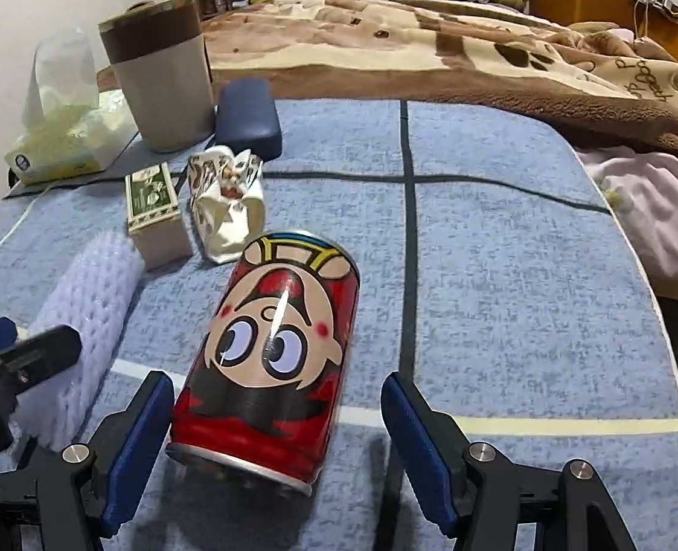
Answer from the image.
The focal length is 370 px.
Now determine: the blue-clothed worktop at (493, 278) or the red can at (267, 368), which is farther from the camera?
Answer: the blue-clothed worktop
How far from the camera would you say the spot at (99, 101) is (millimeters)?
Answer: roughly 270 mm
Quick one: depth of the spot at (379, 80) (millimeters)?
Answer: roughly 483 mm
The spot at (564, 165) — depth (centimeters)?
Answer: roughly 24.9 cm
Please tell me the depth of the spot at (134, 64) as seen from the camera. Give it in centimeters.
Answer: roughly 22.4 cm
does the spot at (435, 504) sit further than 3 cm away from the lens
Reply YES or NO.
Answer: YES
